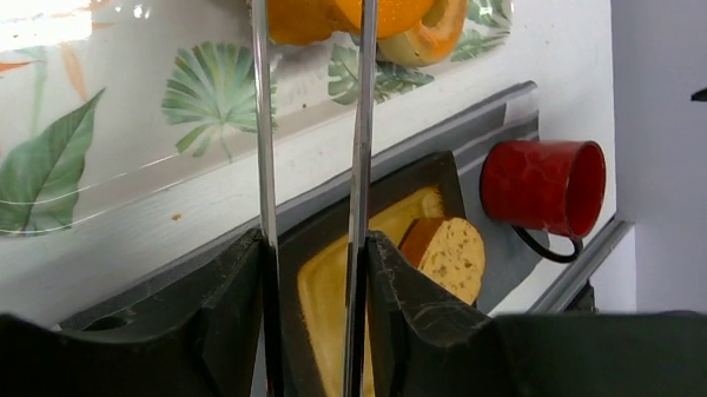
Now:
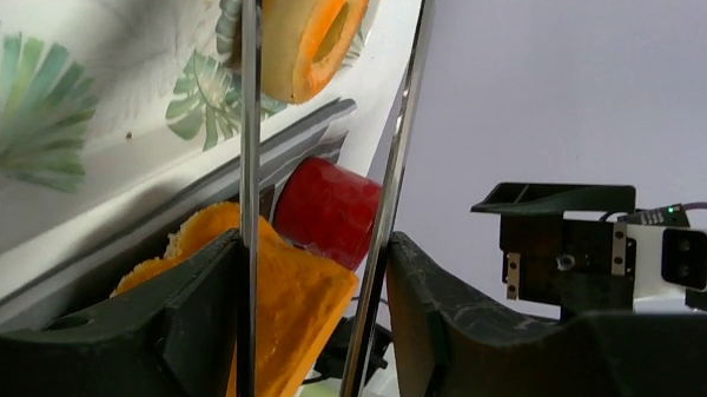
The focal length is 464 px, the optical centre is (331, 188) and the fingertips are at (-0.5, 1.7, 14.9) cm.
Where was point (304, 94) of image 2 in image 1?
[427, 50]
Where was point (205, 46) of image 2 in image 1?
[342, 40]
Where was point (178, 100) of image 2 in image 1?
[335, 81]
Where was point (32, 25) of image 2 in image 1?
[227, 37]
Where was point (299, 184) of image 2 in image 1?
[494, 164]
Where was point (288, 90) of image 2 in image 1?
[410, 50]
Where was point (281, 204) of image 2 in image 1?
[483, 185]
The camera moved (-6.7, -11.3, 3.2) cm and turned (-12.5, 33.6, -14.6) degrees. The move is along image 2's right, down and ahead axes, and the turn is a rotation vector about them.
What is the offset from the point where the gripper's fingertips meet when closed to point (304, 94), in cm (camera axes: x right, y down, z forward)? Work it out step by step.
In image 1: (427, 50)
Lens distortion: small
Without the rotation = (427, 50) rotated by (12.5, -33.6, 14.6) degrees = (195, -82)
Shift in y = -82 - 94 = -176 px
Pixels from centre = -82 - 188 = -270 px
Depth = (focal length * move down - pixels from centre * move ahead) / shift = (464 * (-11.3) - (-270) * 3.2) / (-176) = (-5243.2 - (-864)) / (-176) = -4379.2 / (-176) = 24.9 cm
Right of the camera = (x - centre x) * depth / focal length = (304 - 331) * 24.9 / 464 = -1.4 cm
Down from the camera = (y - centre y) * depth / focal length = (94 - 188) * 24.9 / 464 = -5.0 cm
Offset = (right, down, depth) - fingertips = (-1.4, -5.0, 24.9) - (-0.5, 1.7, 14.9) = (-0.9, -6.7, 10.0) cm
Between the fingers? no
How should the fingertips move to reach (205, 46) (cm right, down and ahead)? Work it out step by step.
In image 1: (342, 40)
Lens distortion: small
Without the rotation = (342, 40) rotated by (12.5, -33.6, 14.6) degrees = (93, -150)
Shift in y = -150 - 46 = -196 px
Pixels from centre = -150 - 188 = -338 px
Depth = (focal length * move down - pixels from centre * move ahead) / shift = (464 * (-11.3) - (-338) * 3.2) / (-196) = (-5243.2 - (-1081.6)) / (-196) = -4161.6 / (-196) = 21.2 cm
Right of the camera = (x - centre x) * depth / focal length = (205 - 331) * 21.2 / 464 = -5.8 cm
Down from the camera = (y - centre y) * depth / focal length = (46 - 188) * 21.2 / 464 = -6.5 cm
Offset = (right, down, depth) - fingertips = (-5.8, -6.5, 21.2) - (-0.5, 1.7, 14.9) = (-5.3, -8.2, 6.3) cm
Between the fingers? no
